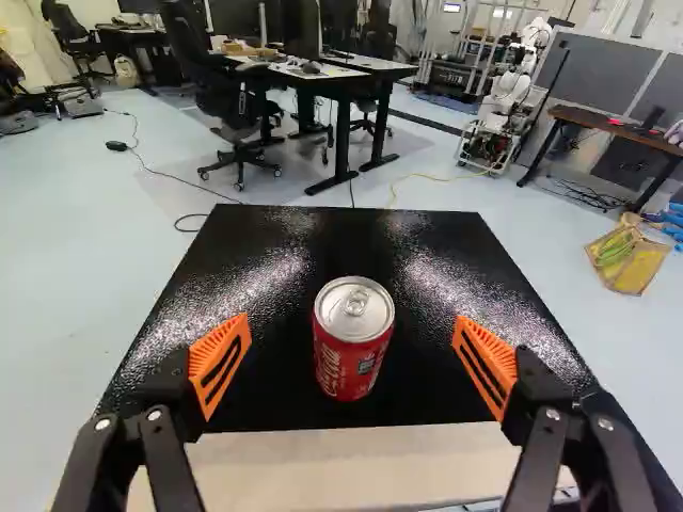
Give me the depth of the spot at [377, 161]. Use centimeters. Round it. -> The camera is 247 cm from the spot at [377, 161].
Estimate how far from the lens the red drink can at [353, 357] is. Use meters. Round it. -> About 0.17 m from the camera.
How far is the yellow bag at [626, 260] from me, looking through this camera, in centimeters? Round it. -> Roughly 145 cm.
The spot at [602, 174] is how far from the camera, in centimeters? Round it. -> 243 cm.
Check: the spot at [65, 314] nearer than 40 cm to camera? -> nope
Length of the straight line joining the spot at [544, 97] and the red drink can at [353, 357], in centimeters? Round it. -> About 313 cm.
